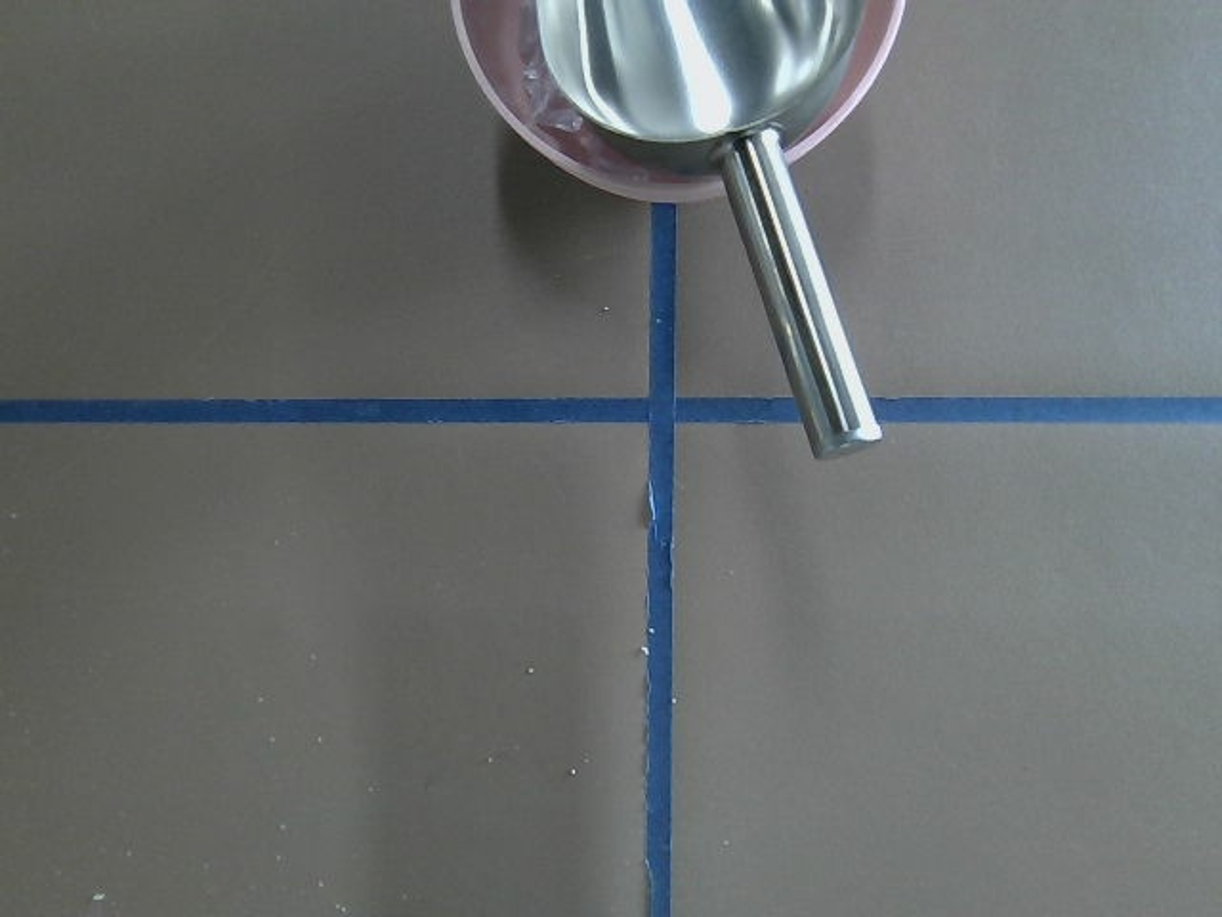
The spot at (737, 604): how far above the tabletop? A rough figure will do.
roughly 0 mm

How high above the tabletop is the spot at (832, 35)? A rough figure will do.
roughly 88 mm

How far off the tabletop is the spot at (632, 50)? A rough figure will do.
roughly 84 mm

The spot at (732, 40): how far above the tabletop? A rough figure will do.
roughly 83 mm

